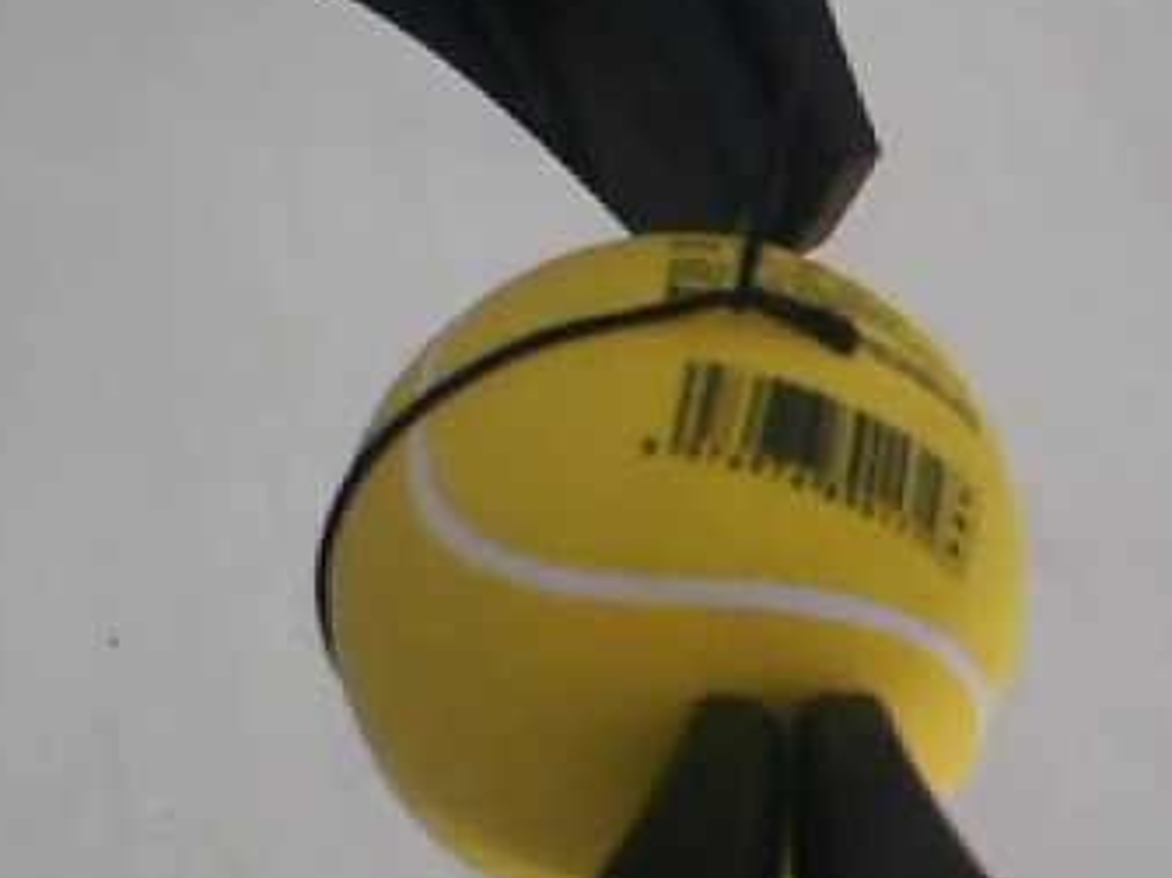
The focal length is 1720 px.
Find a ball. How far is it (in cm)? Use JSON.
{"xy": [652, 515], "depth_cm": 11.4}
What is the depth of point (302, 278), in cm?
45.2
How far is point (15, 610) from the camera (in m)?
0.375
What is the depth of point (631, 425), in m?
0.117
